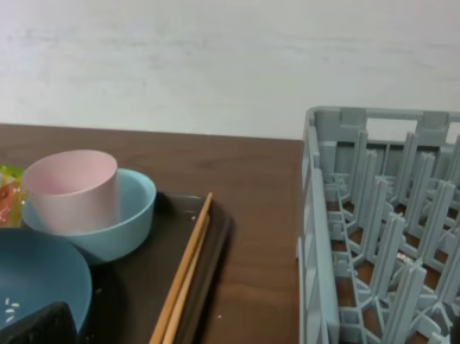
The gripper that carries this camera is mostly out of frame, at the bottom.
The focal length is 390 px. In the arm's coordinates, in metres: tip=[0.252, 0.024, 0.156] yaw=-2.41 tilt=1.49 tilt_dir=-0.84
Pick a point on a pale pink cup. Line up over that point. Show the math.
Pale pink cup: at (69, 178)
Going straight down, the gripper lands: below the picture
Offset right in the picture: about -0.172 m
Offset up in the picture: about 0.241 m
Picture right, in the arm's axes = (cos(yaw), sin(yaw)) = (cos(-2.41), sin(-2.41)) = (-0.744, -0.668)
Picture up, in the arm's axes = (-sin(yaw), cos(yaw)) = (0.668, -0.744)
Move = offset right * picture right + offset up * picture up = -0.172 * (-0.744, -0.668) + 0.241 * (0.668, -0.744) = (0.289, -0.064) m
New position = tip + move = (0.252, 0.024) + (0.289, -0.064) = (0.541, -0.040) m
Length of the move = sqrt(0.289^2 + (-0.064)^2) = 0.296 m
Lined up to begin with (within 0.02 m)? 0.296 >= 0.02, so no
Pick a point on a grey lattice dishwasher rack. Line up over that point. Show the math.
Grey lattice dishwasher rack: at (442, 220)
Going straight down, the gripper lands: below the picture
Offset right in the picture: about 0.156 m
Offset up in the picture: about 0.212 m
Picture right, in the arm's axes = (cos(yaw), sin(yaw)) = (cos(-2.41), sin(-2.41)) = (-0.744, -0.668)
Picture up, in the arm's axes = (-sin(yaw), cos(yaw)) = (0.668, -0.744)
Move = offset right * picture right + offset up * picture up = 0.156 * (-0.744, -0.668) + 0.212 * (0.668, -0.744) = (0.026, -0.262) m
New position = tip + move = (0.252, 0.024) + (0.026, -0.262) = (0.278, -0.238) m
Length of the move = sqrt(0.026^2 + (-0.262)^2) = 0.263 m
Lined up to begin with (within 0.02 m)? 0.263 >= 0.02, so no
